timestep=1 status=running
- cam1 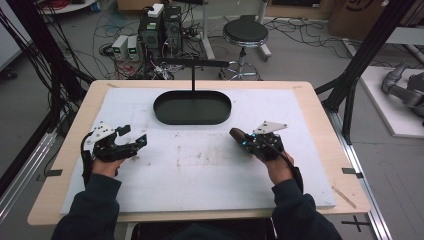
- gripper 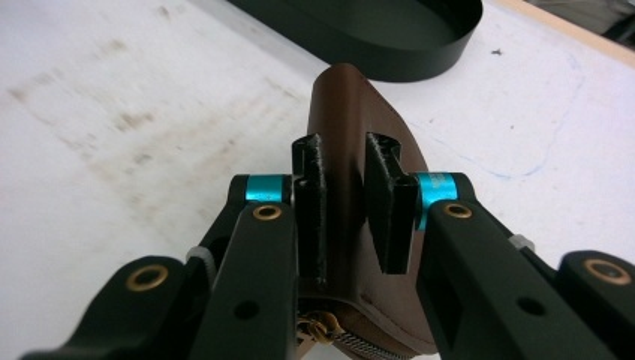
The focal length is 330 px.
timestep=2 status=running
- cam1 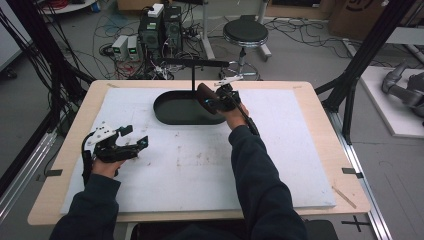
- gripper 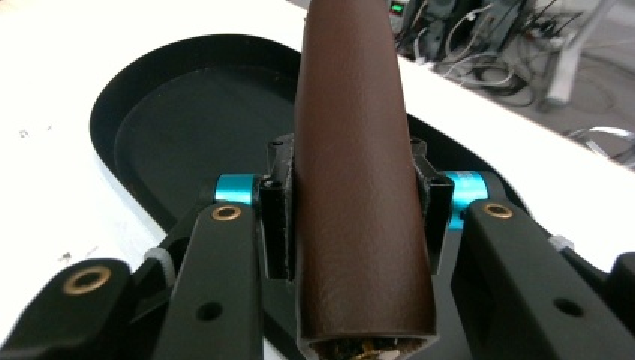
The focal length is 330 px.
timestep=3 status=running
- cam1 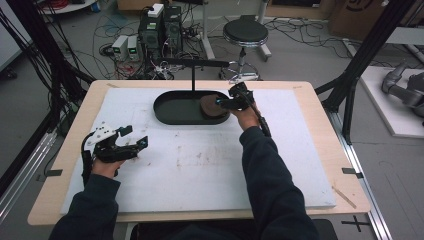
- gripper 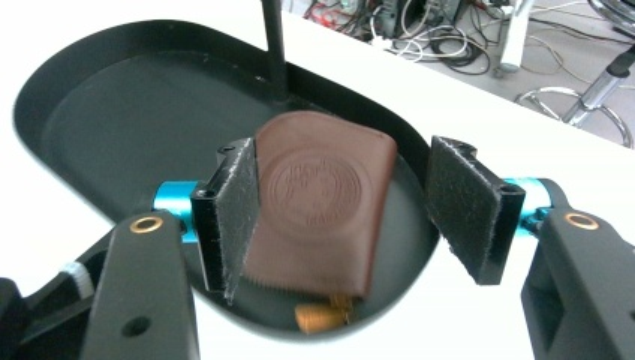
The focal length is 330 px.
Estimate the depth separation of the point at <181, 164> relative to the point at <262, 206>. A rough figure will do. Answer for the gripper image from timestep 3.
About 50mm
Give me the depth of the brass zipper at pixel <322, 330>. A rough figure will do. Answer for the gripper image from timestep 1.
About 95mm
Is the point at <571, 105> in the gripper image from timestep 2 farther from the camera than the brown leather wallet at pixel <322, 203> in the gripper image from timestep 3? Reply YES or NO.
YES
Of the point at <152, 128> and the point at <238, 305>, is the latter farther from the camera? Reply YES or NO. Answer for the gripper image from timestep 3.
NO
